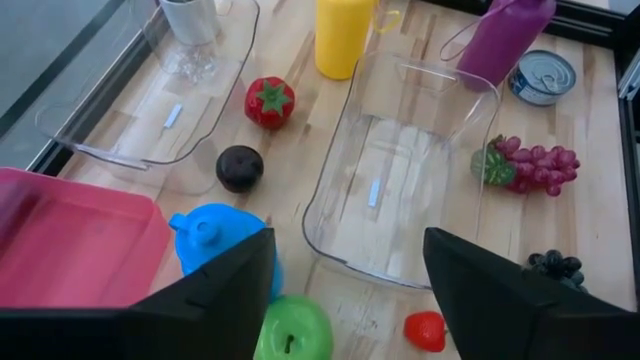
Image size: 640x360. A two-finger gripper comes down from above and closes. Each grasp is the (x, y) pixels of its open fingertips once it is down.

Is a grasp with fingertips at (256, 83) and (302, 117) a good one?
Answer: Yes

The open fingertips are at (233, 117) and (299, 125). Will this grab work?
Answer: No

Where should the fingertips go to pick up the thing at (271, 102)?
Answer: [[237, 109], [302, 101]]

